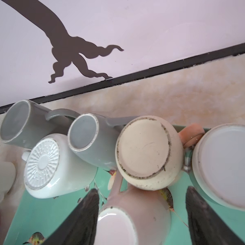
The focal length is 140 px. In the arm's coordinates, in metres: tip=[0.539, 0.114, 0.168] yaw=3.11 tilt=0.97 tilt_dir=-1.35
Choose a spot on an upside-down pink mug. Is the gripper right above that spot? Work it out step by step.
Upside-down pink mug: pixel (141, 209)
Spot straight below the gripper: (174, 194)
Offset right in the picture ≈ -0.025 m
Offset up in the picture ≈ -0.015 m
Picture right, in the arm's axes = (cos(yaw), sin(yaw)) = (cos(3.11), sin(3.11)) = (-1.000, 0.032)
Picture up, in the arm's axes = (-sin(yaw), cos(yaw)) = (-0.032, -1.000)
Move = offset right × picture right + offset up × picture up = -0.025 × (-1.000, 0.032) + (-0.015) × (-0.032, -1.000) = (0.025, 0.014) m
New position = tip + move = (0.539, 0.114) + (0.025, 0.014) = (0.564, 0.128) m
Length of the move = √(0.025² + 0.014²) = 0.029 m
Lined up (within 0.02 m)? 0.029 ≥ 0.02, so no
